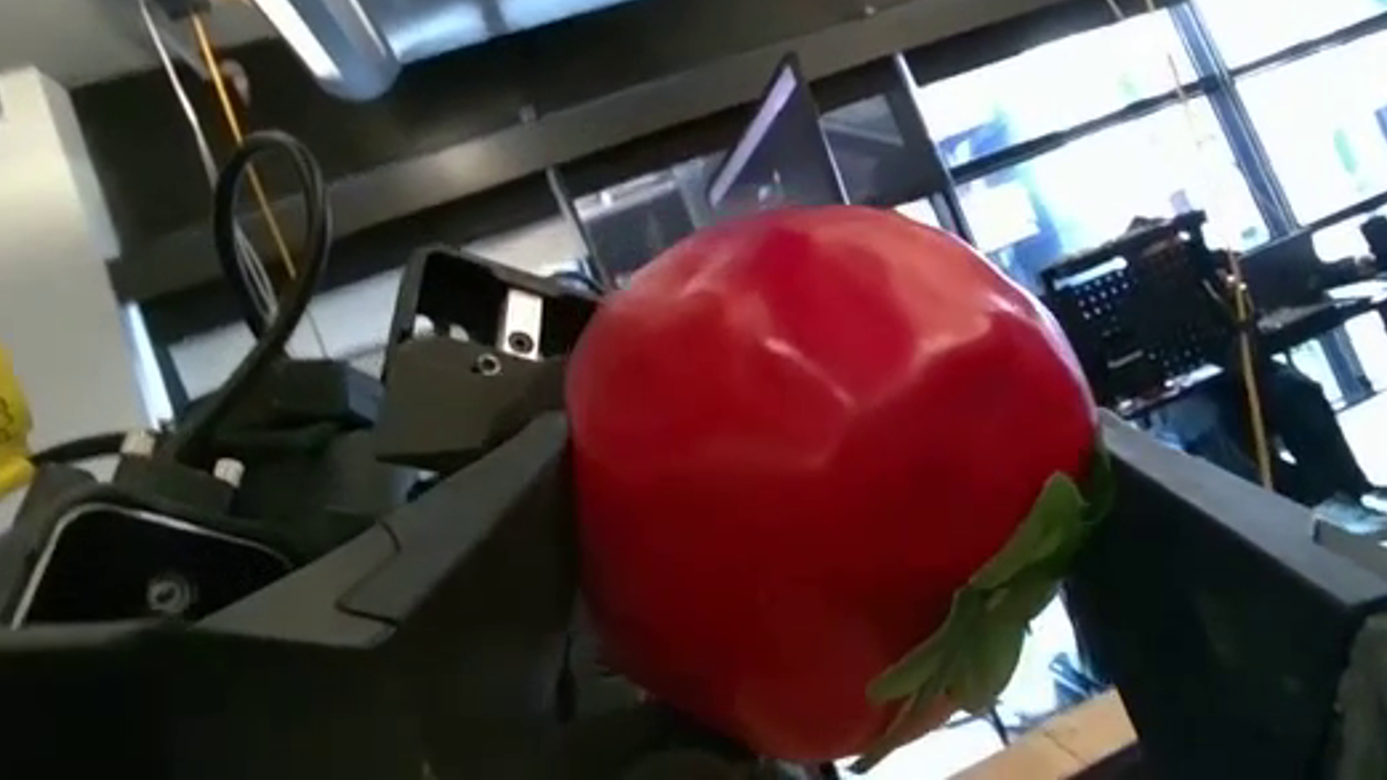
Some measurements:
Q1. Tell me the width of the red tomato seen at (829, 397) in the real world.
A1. ~50 mm.

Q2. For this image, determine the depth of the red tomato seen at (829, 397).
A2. ~85 mm.

